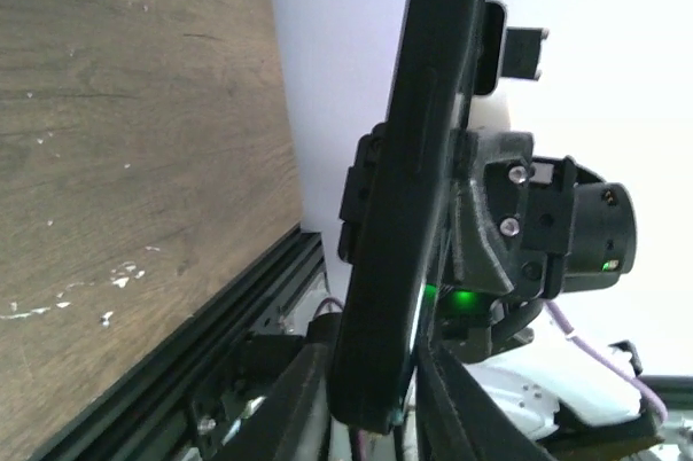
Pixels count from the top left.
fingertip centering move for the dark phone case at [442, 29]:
1 cm right; 7 cm up
